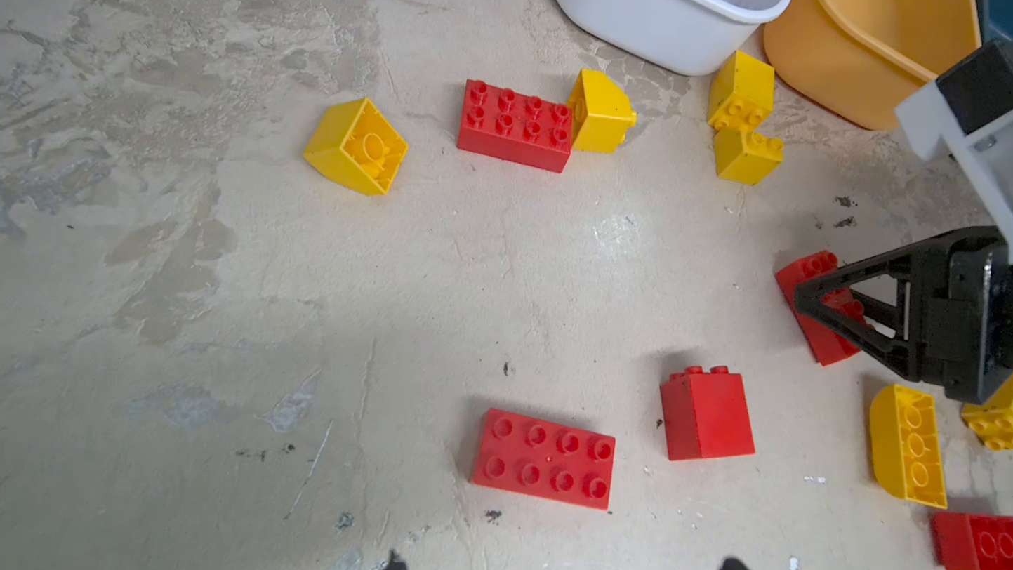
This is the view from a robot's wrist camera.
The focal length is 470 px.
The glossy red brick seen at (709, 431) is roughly 4.3 cm across.
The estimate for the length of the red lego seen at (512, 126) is 6.2 cm.
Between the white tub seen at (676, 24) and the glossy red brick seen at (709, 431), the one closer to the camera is the glossy red brick.
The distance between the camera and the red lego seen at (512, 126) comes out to 26.3 cm.
